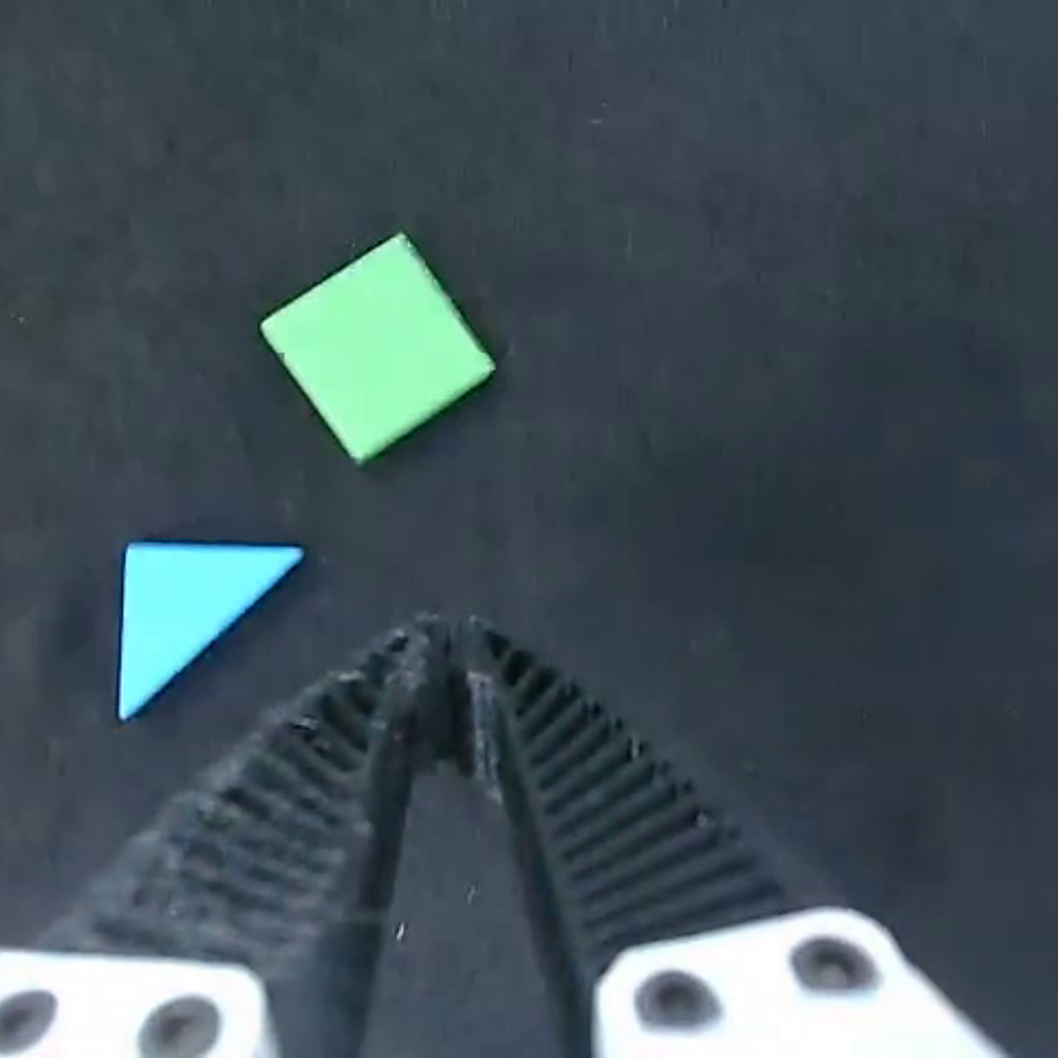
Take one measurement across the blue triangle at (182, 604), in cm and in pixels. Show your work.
Physical size ~ 2.6 cm
Edge pixels: (128, 545), (215, 639)
Apparent size = sqrt((215 - 128)**2 + (639 - 545)**2) = 128 px
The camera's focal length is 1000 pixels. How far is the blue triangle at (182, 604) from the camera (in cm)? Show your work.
Distance from the camera = focal length * physical size / apparent size = 1000 * 2.6 / 128 = 20.3 cm
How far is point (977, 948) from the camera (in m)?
0.227
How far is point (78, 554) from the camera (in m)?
0.202
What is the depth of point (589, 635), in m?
0.218
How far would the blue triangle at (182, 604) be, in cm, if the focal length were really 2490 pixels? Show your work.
Distance from the camera = focal length * physical size / apparent size = 2490 * 2.6 / 128 = 50.6 cm
